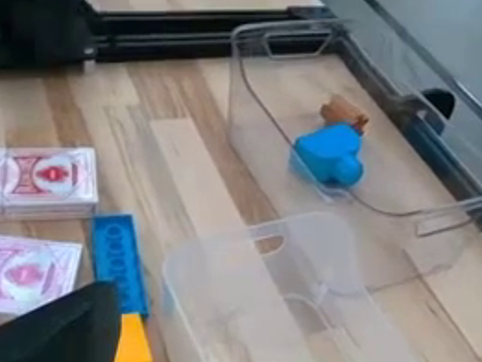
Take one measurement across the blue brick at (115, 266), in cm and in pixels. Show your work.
Physical size ≈ 3.4 cm
Endpoints: (94, 270), (141, 263)
Size in pixels = √((141 - 94)² + (270 - 263)²) = 48 px
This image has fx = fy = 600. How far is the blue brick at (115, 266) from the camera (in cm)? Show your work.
Depth = focal length · physical size / size in pixels = 600 · 3.4 / 48 = 42.5 cm
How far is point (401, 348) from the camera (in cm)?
46.4
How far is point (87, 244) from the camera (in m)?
0.47
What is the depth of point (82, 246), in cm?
44.3
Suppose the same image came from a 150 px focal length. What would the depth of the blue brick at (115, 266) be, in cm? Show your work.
Depth = focal length · physical size / size in pixels = 150 · 3.4 / 48 = 10.6 cm
